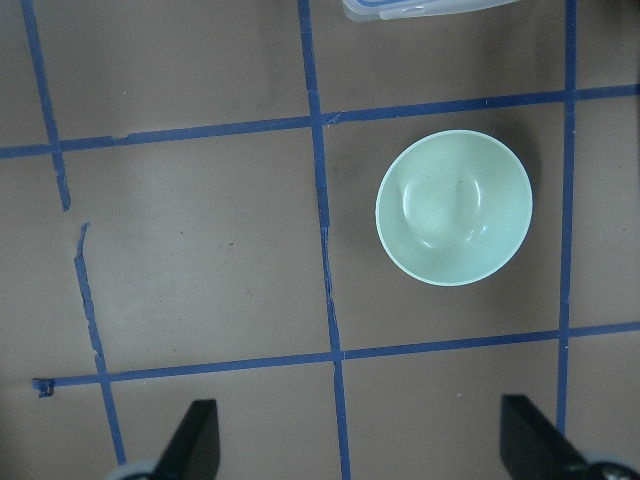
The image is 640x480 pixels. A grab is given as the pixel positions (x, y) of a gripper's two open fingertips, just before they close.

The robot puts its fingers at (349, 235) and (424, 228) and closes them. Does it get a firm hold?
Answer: Yes

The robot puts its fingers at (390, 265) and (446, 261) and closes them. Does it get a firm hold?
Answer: No

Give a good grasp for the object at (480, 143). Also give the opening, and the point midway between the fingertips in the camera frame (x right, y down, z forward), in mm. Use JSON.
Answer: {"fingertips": [[456, 184], [490, 128]], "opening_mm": 57, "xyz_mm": [137, -75, 421]}

